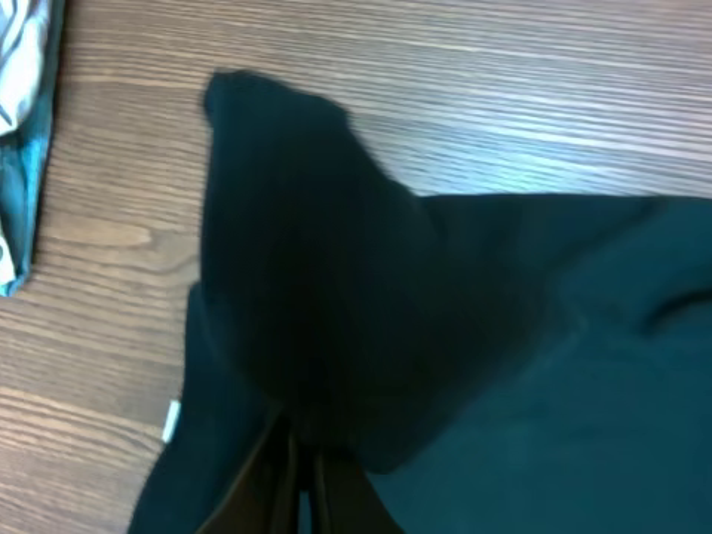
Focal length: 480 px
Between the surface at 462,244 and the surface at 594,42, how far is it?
Best guess: 5.1in.
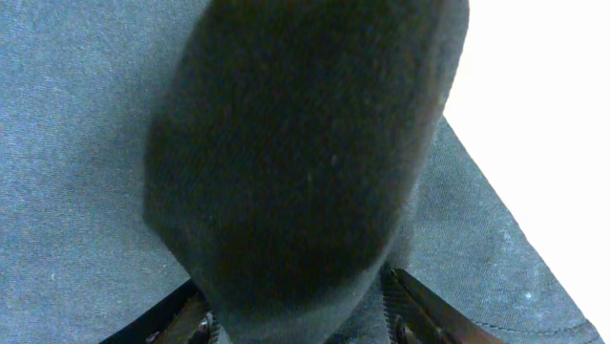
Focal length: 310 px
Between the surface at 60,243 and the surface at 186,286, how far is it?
Best guess: 2.2in.
